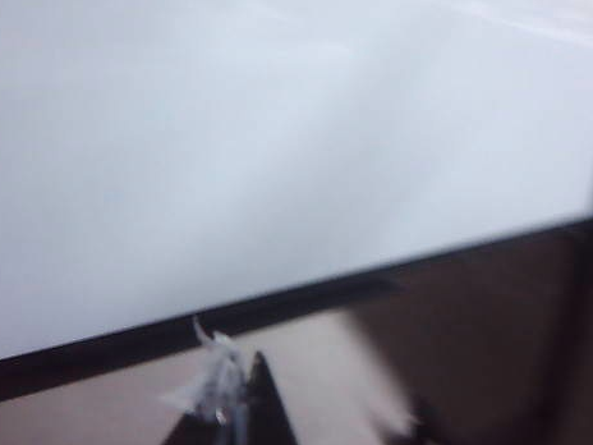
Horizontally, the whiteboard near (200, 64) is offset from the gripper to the left.
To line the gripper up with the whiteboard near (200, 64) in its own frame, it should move 6.4 cm to the left and 7.2 cm down.
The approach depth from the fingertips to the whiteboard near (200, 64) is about 32.3 cm.
